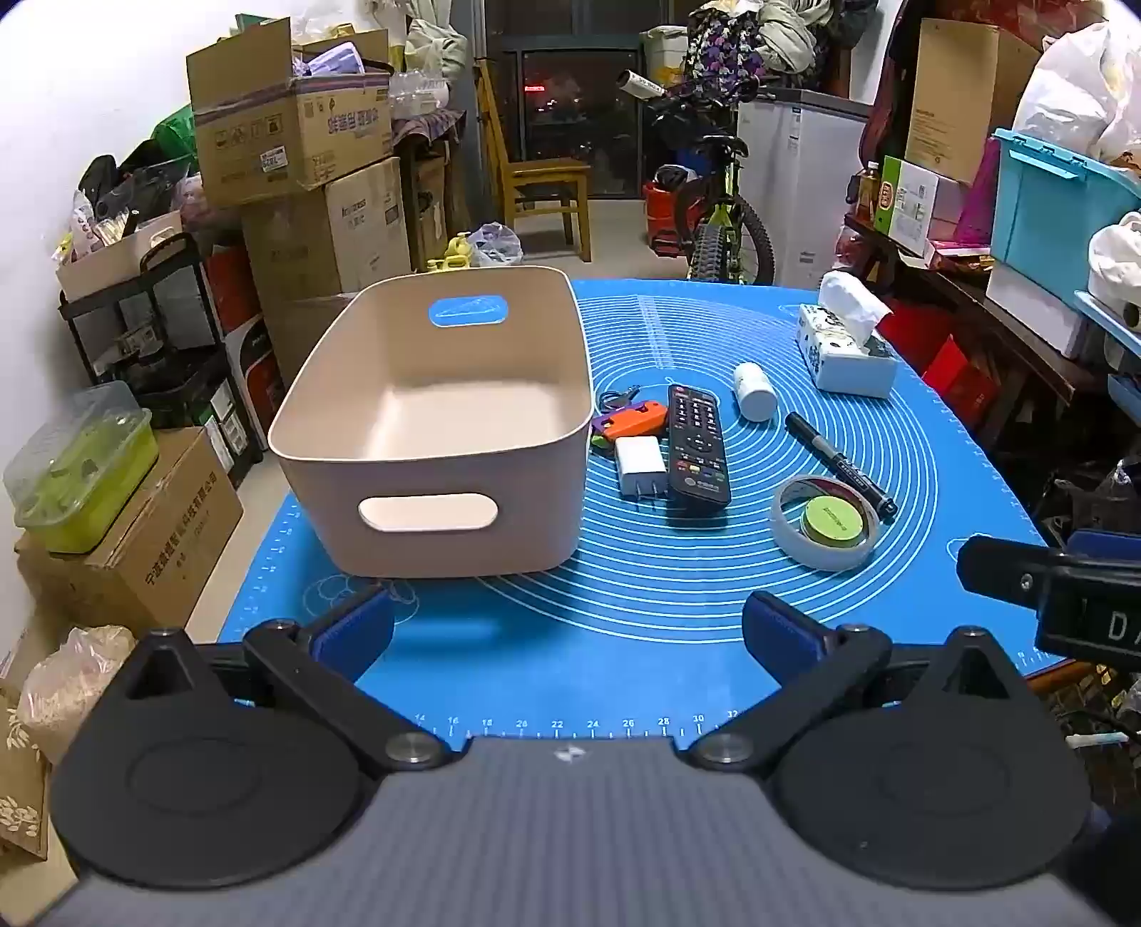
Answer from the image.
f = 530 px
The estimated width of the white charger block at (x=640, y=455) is 4 cm.
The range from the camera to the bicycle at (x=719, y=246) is 89 cm.
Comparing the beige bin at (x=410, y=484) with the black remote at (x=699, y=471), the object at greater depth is the black remote.
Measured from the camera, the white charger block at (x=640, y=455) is 42 cm away.
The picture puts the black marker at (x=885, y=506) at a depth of 38 cm.
